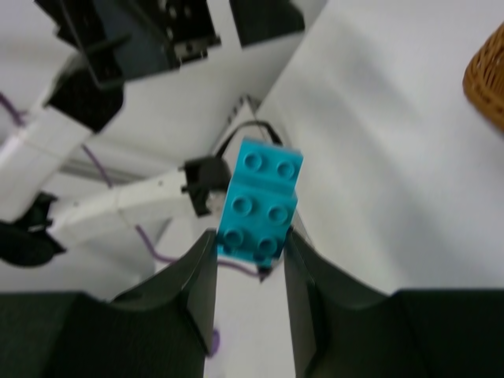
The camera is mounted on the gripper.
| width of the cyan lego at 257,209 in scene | 3.1 cm. |
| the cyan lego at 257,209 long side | 5.8 cm. |
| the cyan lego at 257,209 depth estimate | 13.8 cm. |
